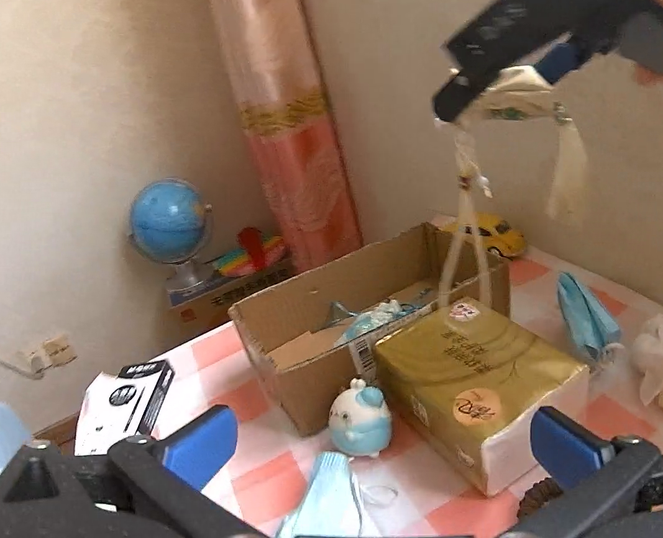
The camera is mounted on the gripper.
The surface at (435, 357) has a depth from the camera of 0.307 meters.
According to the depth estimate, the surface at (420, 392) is 0.289 meters from the camera.
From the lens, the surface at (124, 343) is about 1.295 meters away.
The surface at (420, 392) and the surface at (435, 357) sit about 0.030 meters from each other.
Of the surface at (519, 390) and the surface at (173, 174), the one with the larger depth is the surface at (173, 174).
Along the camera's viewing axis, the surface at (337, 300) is 0.477 meters out.
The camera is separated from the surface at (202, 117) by 1.210 meters.
